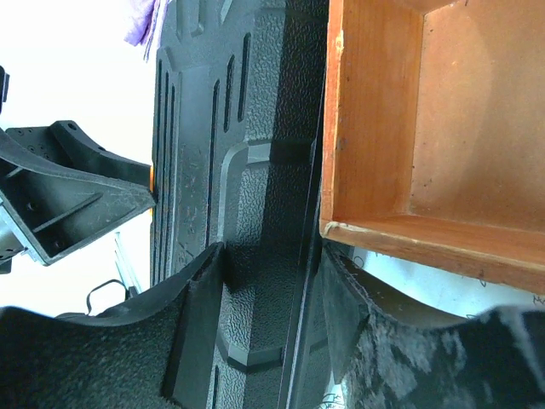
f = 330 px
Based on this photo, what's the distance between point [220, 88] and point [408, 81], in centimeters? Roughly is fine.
7
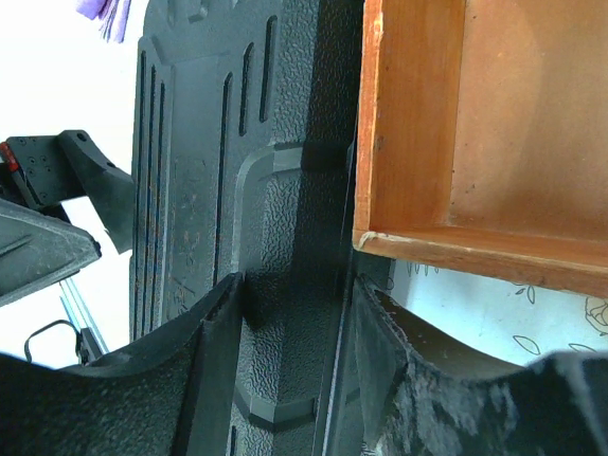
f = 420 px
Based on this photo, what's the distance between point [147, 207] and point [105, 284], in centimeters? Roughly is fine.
37
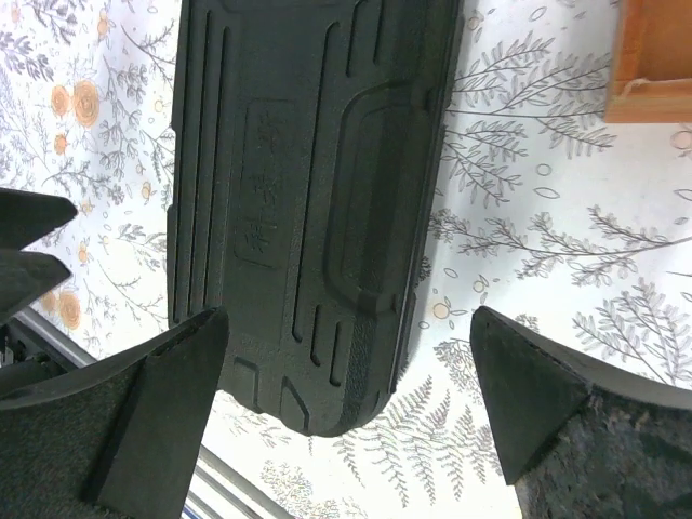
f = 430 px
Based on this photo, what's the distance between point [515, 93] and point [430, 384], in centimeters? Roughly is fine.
16
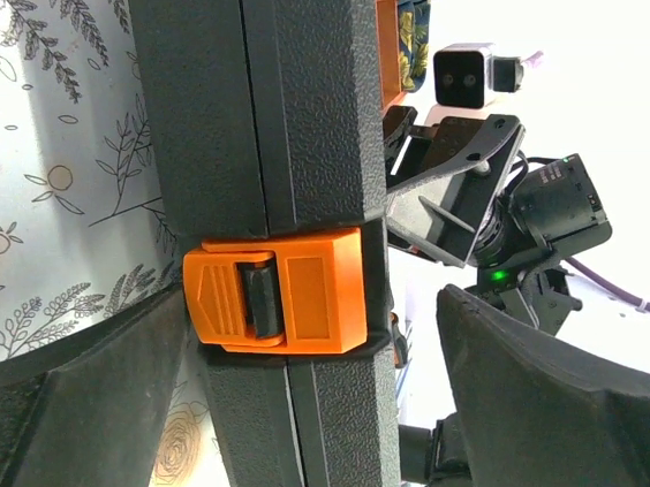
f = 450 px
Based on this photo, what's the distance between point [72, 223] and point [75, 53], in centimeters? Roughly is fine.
5
